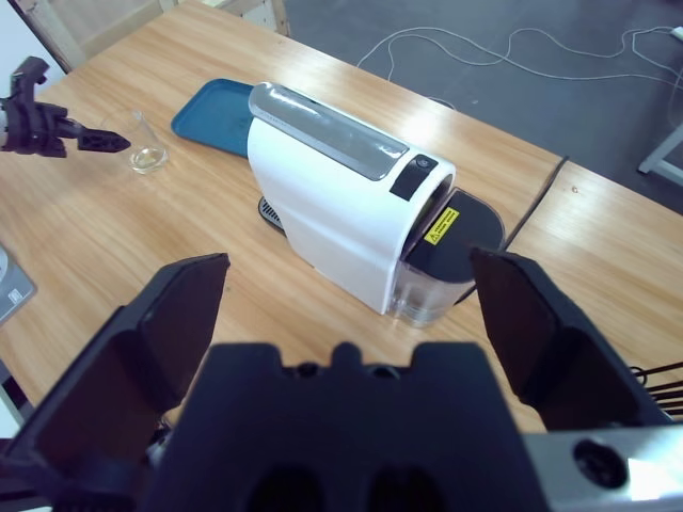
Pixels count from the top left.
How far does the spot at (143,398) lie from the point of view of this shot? about 7.8 centimetres
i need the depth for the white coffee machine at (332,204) about 29.6 centimetres
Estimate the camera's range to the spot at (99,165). about 58.1 centimetres
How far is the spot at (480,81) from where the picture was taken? about 178.0 centimetres
